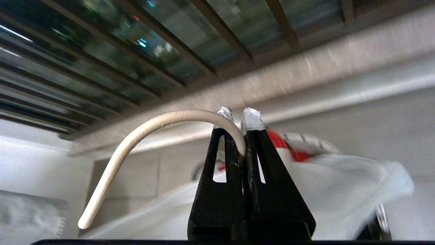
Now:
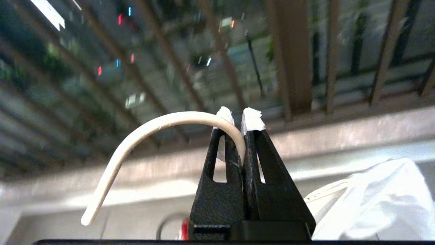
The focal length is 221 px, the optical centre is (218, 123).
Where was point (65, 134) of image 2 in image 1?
[89, 87]
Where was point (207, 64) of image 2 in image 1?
out of view
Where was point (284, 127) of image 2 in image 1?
[342, 31]
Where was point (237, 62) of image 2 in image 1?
out of view
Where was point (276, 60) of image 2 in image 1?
out of view
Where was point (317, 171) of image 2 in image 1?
[392, 87]
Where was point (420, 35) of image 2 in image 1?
out of view
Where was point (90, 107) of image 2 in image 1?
[96, 52]
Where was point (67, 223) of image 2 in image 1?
[129, 165]
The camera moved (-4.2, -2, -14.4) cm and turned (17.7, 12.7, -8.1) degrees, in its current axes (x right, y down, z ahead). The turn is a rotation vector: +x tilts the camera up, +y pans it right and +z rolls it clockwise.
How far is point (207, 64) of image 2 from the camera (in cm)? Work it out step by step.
Match in image 1: out of view, so can't triangulate
Depth ≈ 59.8 cm
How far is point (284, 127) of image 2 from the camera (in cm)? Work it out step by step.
Match in image 1: (342, 31)
Lens distortion: small
Without the rotation = (342, 31) rotated by (-17.7, -12.7, 8.1) degrees = (284, 121)
Shift in y = 121 - 127 = -6 px, too small to triangulate
Depth ≈ 74.0 cm
